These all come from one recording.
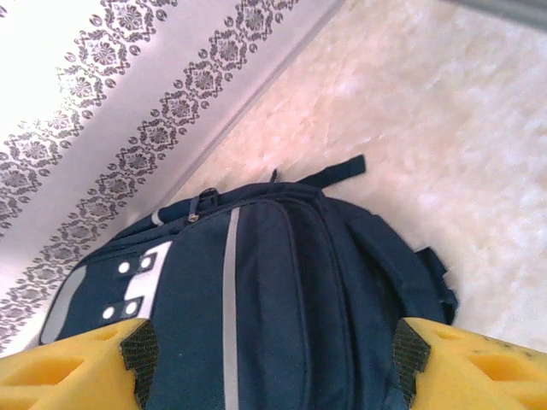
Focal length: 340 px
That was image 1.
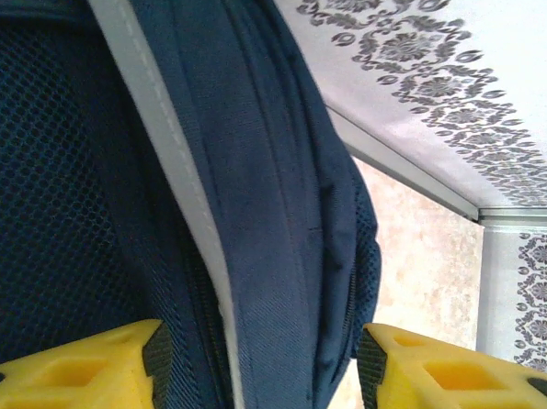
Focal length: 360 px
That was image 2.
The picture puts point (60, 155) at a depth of 8.9 cm.
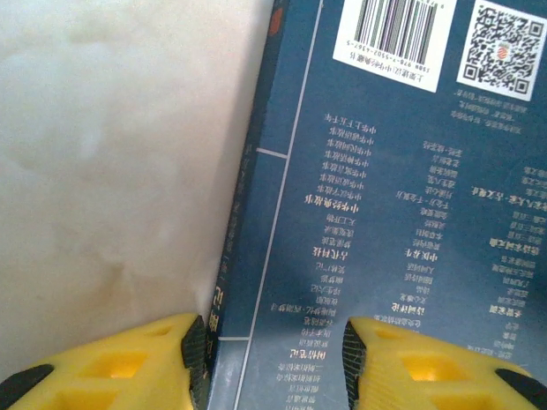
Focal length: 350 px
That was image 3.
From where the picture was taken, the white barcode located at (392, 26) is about 9.2 cm away.
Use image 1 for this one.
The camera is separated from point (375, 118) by 39.8 cm.
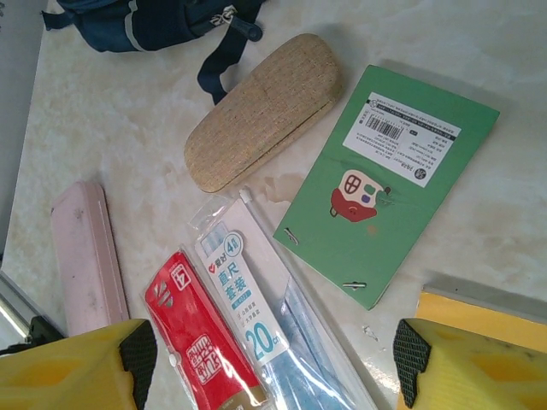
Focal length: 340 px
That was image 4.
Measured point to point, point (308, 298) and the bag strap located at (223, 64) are 22.3 cm apart.
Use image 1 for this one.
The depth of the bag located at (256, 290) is 28.8 cm.
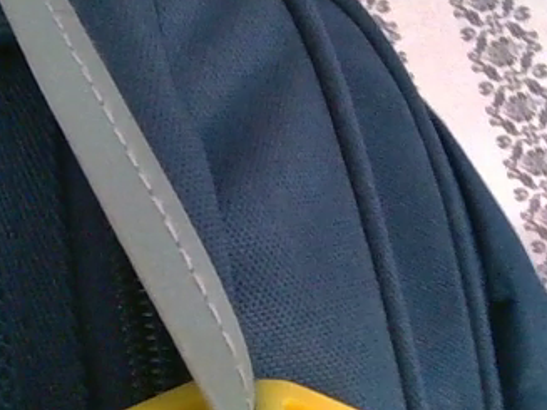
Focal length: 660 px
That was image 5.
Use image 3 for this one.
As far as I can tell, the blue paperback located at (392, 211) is 9.5 cm from the camera.
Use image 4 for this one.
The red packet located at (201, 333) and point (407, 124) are 25.3 cm apart.
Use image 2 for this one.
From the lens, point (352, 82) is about 28.3 cm away.
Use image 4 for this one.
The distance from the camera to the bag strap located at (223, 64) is 31.2 cm.
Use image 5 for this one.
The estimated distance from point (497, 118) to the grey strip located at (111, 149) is 67.3 cm.
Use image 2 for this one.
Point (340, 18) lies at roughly 21.3 cm from the camera.
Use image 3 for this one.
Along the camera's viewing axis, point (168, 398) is 6.6 cm out.
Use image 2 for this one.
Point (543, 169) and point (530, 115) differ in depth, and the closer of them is point (530, 115).
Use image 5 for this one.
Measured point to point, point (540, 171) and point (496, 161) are 4.6 cm apart.
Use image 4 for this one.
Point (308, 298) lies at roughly 26.4 cm from the camera.
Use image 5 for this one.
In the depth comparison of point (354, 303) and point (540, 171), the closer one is point (354, 303).
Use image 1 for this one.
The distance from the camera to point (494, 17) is 35.3 cm.
